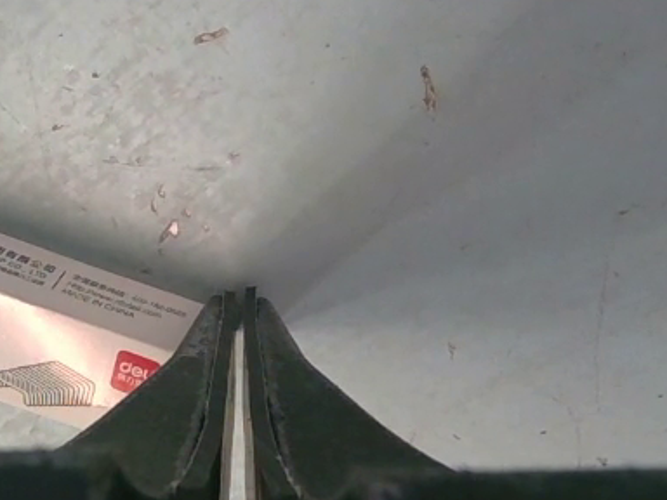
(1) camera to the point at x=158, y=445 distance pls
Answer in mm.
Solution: 76 mm
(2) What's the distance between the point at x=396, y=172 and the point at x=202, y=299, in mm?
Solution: 48 mm
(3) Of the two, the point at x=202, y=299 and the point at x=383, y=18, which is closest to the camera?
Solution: The point at x=383, y=18
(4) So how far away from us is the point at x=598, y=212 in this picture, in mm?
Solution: 135 mm
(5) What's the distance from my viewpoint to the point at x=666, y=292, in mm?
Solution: 142 mm
